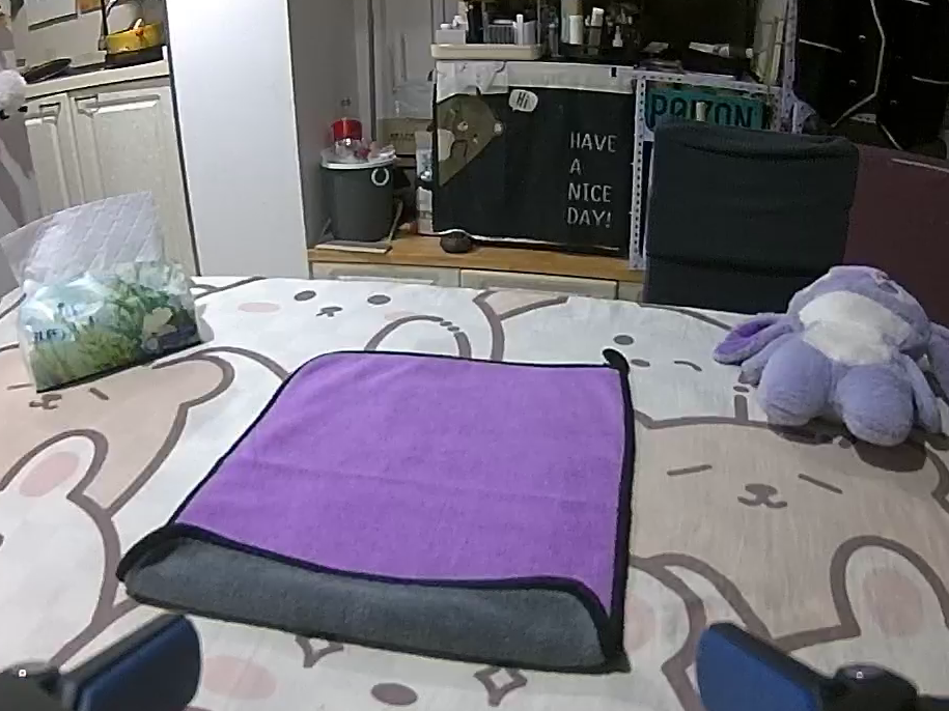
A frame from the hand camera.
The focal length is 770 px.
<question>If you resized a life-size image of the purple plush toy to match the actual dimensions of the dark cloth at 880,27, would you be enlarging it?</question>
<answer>yes</answer>
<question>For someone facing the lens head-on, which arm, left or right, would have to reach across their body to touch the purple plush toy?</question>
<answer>right</answer>
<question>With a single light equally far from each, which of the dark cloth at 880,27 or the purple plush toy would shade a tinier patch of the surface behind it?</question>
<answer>the purple plush toy</answer>
